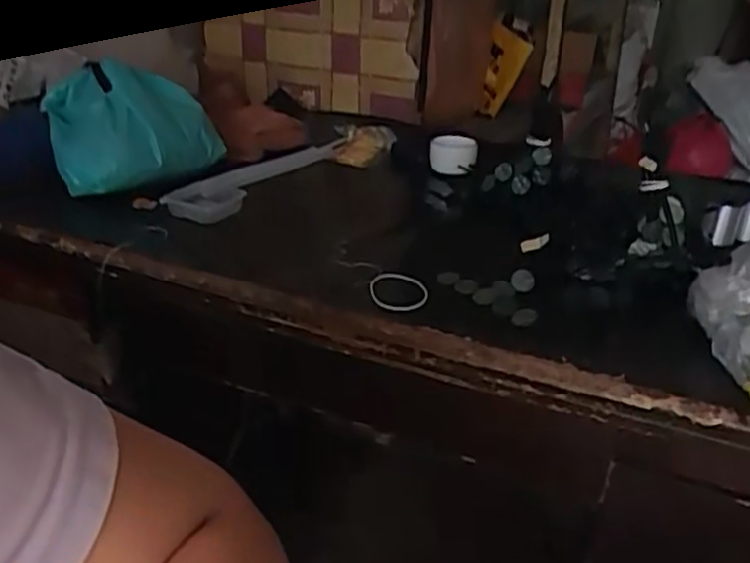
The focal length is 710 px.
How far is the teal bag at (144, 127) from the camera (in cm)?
89.3
